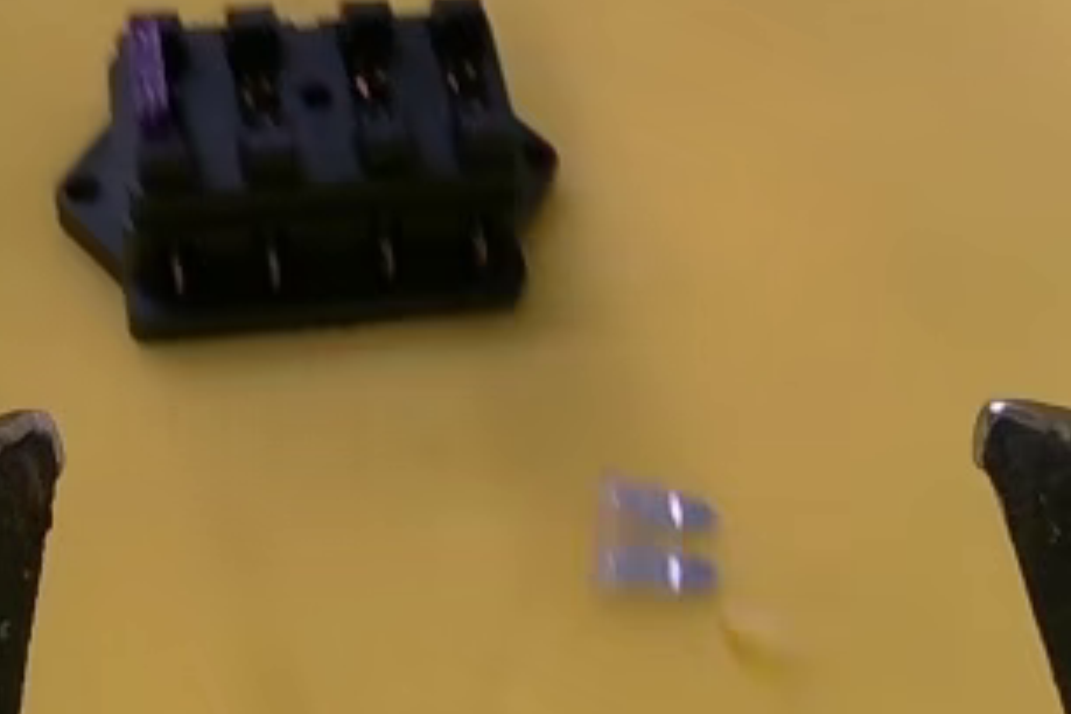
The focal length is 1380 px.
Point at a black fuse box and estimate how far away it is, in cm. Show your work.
Pixel: (337, 173)
Opposite edges: (59, 184), (548, 145)
Size in pixels = √((548 - 59)² + (184 - 145)²) = 491 px
Actual size ≈ 7.9 cm
Depth = focal length × actual size / size in pixels = 1380 × 7.9 / 491 = 22.2 cm
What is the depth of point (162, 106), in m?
0.205
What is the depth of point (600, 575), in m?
0.196
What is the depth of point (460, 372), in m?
0.214
